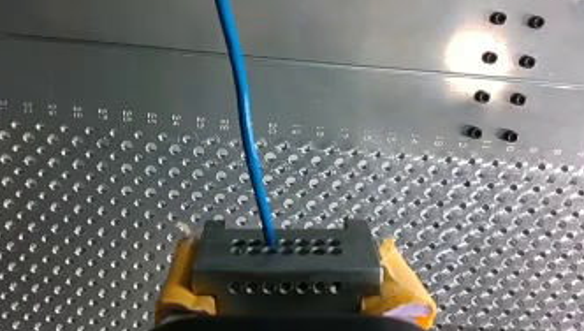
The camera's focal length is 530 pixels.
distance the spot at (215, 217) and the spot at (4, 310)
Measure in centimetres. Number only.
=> 21.7
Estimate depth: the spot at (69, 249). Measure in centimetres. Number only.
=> 46.4
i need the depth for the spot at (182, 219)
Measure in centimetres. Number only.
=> 46.0
